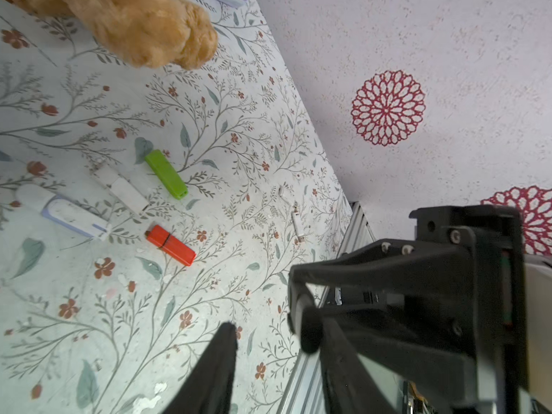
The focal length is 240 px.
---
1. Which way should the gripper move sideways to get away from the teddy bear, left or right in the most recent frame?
right
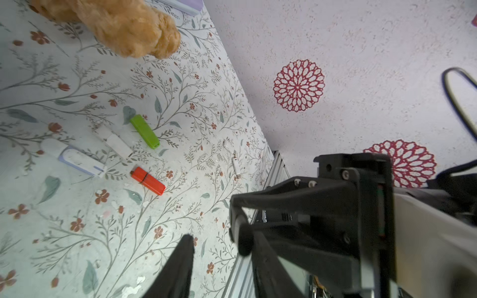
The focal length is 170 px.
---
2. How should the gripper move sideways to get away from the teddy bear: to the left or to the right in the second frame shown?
right
